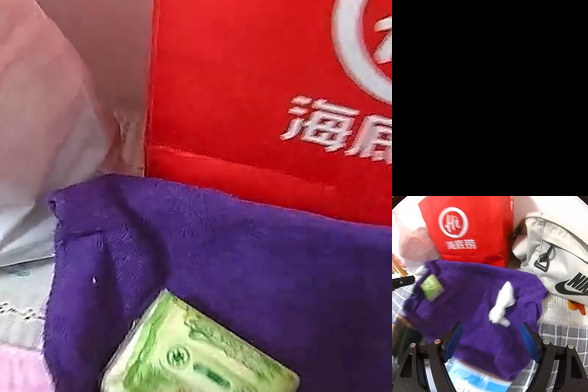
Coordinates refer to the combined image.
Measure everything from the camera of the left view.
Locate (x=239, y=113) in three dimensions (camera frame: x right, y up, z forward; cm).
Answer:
(2.1, 3.9, 21.3)

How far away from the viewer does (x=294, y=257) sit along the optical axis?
244 millimetres

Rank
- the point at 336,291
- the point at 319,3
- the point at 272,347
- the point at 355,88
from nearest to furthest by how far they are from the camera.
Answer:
the point at 319,3
the point at 355,88
the point at 272,347
the point at 336,291

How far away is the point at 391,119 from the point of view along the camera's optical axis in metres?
0.200

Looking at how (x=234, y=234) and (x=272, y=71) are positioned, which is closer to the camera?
(x=272, y=71)

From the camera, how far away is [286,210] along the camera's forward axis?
0.789 ft

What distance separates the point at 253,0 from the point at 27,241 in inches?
5.92

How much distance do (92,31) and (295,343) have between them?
0.753 ft

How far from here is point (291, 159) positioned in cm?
22.9

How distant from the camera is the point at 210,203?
0.236 meters

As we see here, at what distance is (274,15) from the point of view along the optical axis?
6.77 inches

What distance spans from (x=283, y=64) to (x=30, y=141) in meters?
0.113

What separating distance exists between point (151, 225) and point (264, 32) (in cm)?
11.0

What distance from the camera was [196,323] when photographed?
0.628 ft

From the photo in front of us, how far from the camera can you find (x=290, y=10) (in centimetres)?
16.9

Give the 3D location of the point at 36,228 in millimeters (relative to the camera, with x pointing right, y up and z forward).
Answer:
(-77, -14, 210)

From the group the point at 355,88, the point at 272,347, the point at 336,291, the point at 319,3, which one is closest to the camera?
the point at 319,3

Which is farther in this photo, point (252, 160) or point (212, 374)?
point (252, 160)

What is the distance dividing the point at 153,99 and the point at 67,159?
0.165 ft

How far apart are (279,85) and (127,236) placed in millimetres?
100

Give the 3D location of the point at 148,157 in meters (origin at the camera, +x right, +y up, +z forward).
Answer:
(-0.025, 0.021, 0.242)

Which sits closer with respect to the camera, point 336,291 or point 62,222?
point 62,222

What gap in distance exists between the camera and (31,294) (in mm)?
224
